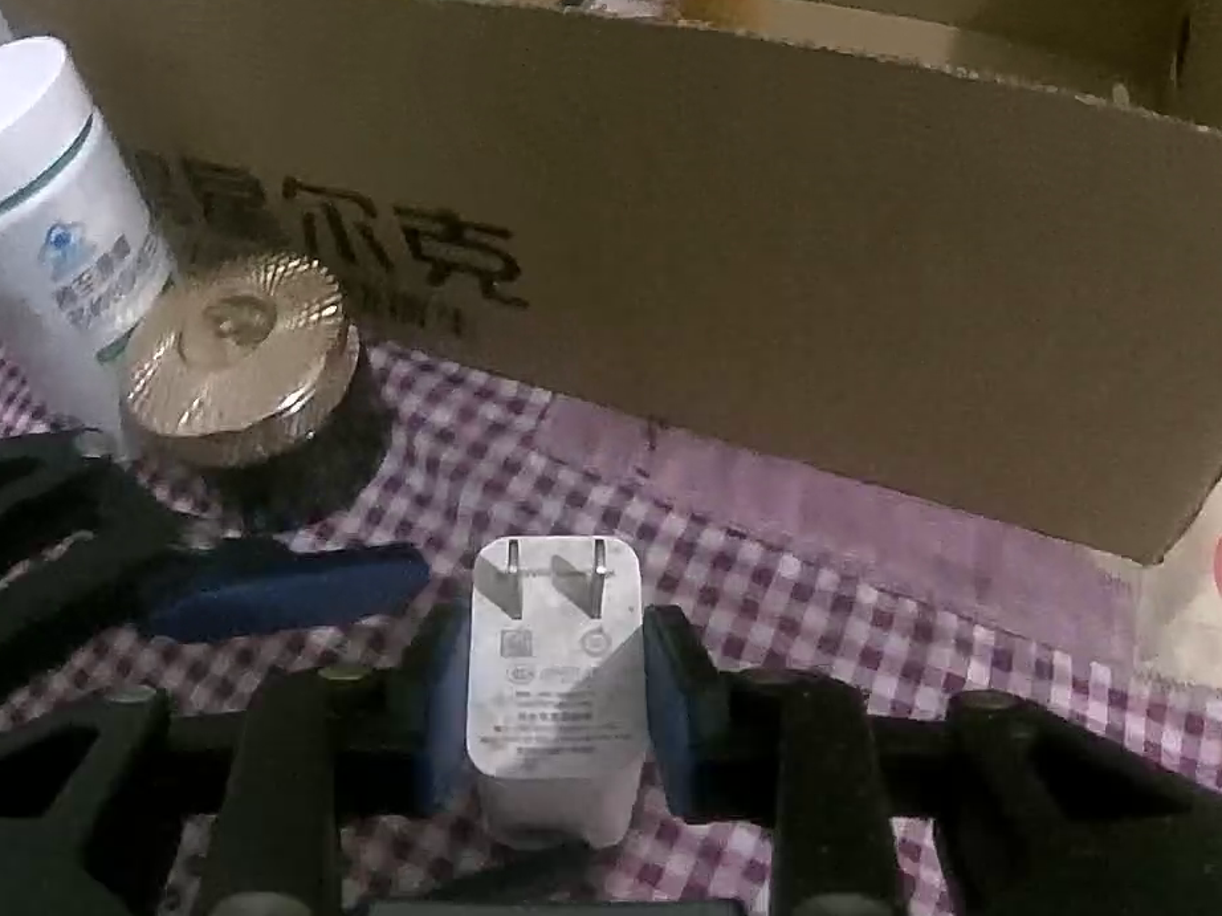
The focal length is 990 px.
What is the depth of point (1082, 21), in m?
0.286
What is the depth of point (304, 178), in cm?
21.7
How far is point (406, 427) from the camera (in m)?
0.247
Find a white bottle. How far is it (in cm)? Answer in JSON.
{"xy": [11, 169], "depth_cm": 19.4}
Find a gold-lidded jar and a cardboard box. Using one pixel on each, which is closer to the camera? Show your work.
Gold-lidded jar: at (247, 366), depth ≈ 21.3 cm
Cardboard box: at (887, 240), depth ≈ 15.6 cm
Depths: 15.6 < 21.3
Closer to the camera: cardboard box
